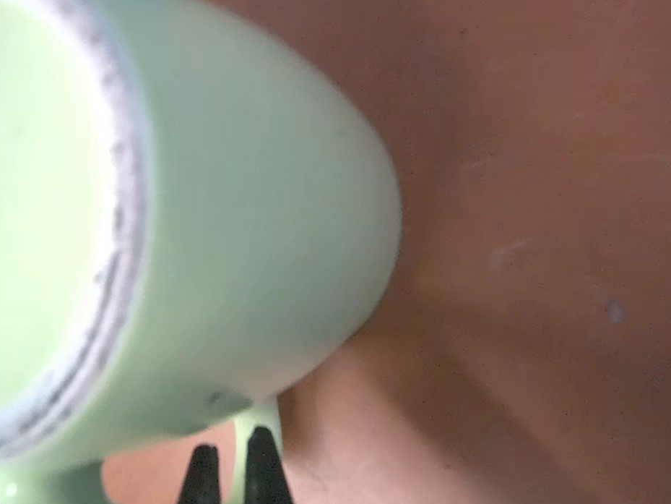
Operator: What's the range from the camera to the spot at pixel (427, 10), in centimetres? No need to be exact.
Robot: 14
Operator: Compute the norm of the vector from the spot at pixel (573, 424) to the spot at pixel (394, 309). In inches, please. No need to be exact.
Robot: 2
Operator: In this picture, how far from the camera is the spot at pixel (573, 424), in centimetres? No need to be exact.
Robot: 14
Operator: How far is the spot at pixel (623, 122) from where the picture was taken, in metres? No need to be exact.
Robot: 0.13
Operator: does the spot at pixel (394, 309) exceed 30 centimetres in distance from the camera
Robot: No
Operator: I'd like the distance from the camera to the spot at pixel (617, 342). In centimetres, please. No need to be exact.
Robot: 13
